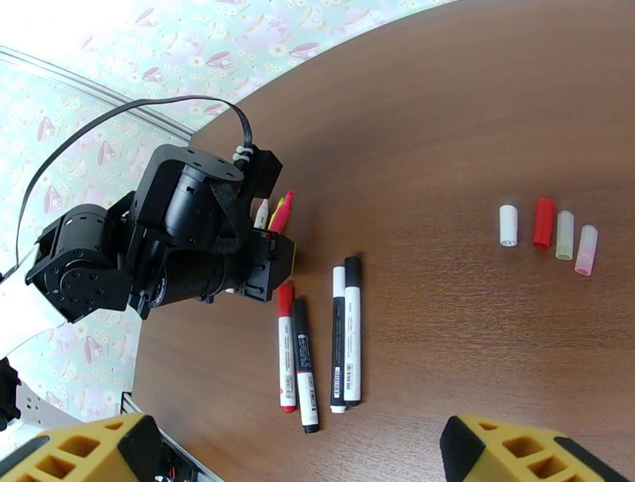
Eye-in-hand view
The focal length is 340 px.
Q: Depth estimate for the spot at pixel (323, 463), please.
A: 0.296 m
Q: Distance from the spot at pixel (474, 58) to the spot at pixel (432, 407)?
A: 0.376 m
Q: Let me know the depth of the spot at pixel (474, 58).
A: 0.294 m
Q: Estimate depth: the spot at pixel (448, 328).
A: 0.257 m
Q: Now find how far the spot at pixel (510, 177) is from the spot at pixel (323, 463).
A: 0.327 m
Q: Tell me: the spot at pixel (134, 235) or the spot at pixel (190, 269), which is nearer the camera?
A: The spot at pixel (134, 235)
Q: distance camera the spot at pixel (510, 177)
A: 0.247 m
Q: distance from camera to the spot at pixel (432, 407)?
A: 0.245 m
